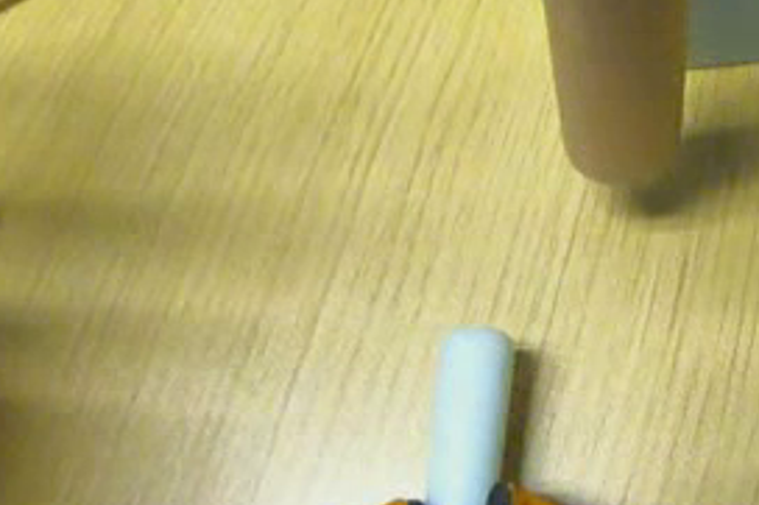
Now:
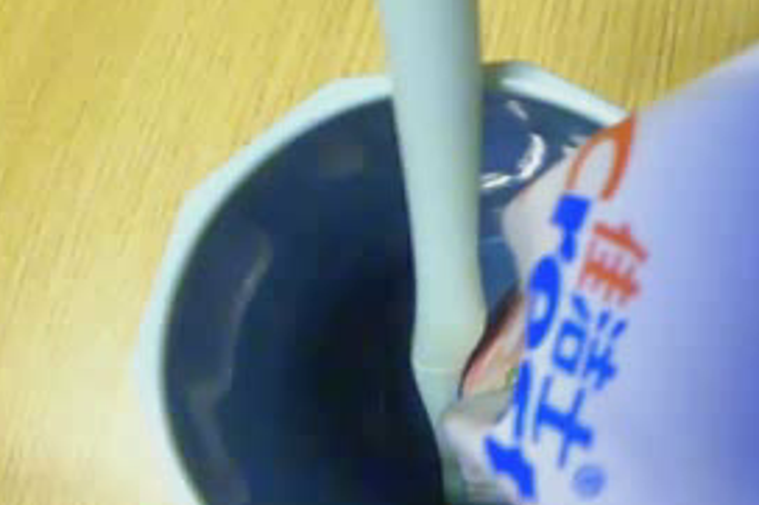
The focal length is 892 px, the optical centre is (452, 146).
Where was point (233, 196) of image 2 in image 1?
out of view
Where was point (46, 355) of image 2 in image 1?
out of view
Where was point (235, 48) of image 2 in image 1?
out of view
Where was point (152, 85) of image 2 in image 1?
out of view
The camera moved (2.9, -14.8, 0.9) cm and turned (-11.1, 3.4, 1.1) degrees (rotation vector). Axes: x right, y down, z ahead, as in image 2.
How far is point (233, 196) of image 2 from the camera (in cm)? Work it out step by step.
In image 1: out of view, so can't triangulate
Depth ~ 10.5 cm
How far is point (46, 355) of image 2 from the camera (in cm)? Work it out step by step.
In image 1: out of view, so can't triangulate
Depth ~ 20.4 cm
